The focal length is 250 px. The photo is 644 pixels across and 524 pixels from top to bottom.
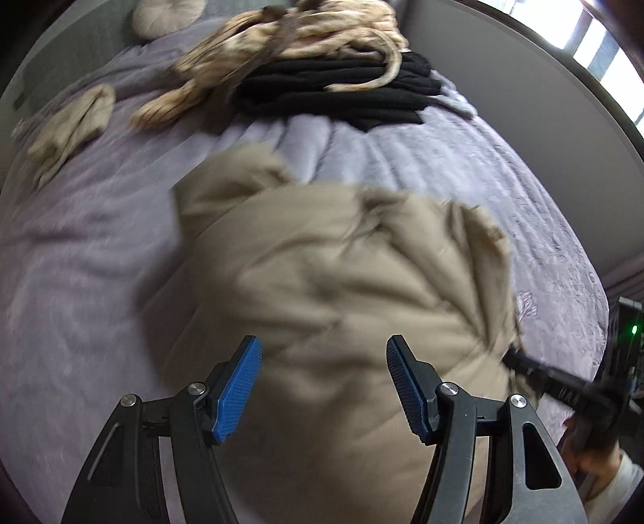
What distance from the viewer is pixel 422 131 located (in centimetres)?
38.1

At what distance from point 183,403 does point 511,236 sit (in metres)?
0.42

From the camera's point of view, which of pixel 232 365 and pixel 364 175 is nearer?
pixel 232 365

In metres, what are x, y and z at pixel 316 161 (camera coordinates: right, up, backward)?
(-0.010, 0.149, -0.317)

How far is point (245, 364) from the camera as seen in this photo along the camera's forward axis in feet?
0.31

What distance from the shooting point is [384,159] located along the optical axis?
1.122 ft

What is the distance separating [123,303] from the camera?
21.5 cm

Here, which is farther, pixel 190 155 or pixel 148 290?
pixel 190 155

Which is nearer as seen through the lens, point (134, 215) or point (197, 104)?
point (134, 215)

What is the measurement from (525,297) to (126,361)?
1.684ft

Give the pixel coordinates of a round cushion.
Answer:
(167,14)

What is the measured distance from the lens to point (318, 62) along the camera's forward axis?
1.036 feet

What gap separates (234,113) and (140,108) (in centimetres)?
22.1

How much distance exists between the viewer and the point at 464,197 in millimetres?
317

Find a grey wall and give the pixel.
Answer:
[502, 93]

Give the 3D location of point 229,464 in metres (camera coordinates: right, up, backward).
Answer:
(-0.084, -0.174, -0.161)

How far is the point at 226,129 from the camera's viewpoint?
1.145 feet

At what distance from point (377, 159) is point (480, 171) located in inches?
7.90

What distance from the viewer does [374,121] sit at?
365mm
